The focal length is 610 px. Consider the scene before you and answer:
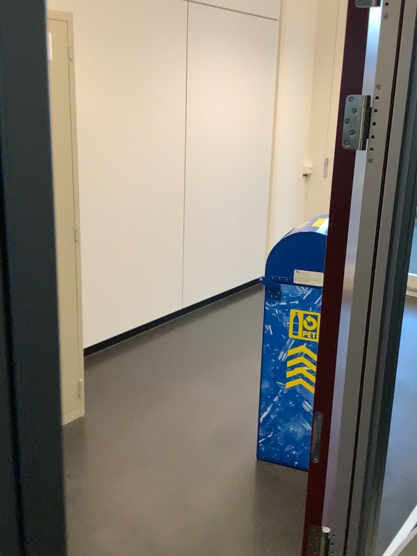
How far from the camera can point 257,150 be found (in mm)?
4799

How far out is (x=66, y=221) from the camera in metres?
2.65

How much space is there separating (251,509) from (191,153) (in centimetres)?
248

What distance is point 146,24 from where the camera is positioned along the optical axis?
3.54 m

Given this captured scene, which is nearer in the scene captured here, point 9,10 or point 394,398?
point 9,10

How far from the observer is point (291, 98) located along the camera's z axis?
4.89 metres

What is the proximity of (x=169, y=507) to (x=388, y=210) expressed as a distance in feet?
5.28

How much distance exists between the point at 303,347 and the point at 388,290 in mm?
1157

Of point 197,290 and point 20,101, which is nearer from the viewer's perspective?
point 20,101

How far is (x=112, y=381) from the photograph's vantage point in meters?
3.43

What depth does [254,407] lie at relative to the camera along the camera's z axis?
3182 mm

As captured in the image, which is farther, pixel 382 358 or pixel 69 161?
pixel 69 161

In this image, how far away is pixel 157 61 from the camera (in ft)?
12.1

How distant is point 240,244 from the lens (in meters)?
4.90

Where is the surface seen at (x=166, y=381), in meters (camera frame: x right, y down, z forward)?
(-0.24, 0.58, 3.47)

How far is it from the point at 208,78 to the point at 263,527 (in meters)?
2.92

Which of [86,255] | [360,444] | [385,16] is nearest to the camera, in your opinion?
[385,16]

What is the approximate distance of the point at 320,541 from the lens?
166 centimetres

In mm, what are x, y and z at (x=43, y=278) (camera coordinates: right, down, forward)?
(-155, 0, 577)

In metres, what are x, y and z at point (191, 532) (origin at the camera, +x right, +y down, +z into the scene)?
(-0.06, 0.94, 2.29)

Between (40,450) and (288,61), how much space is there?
4.65 metres

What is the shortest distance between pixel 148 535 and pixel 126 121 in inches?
89.9

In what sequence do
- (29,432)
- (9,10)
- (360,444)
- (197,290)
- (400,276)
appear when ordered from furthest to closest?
(197,290)
(360,444)
(400,276)
(29,432)
(9,10)
